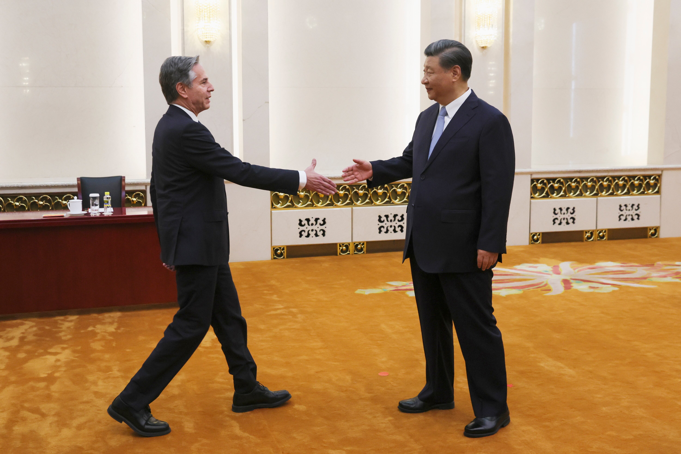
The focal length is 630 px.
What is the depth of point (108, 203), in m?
4.930
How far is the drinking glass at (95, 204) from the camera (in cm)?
493.8
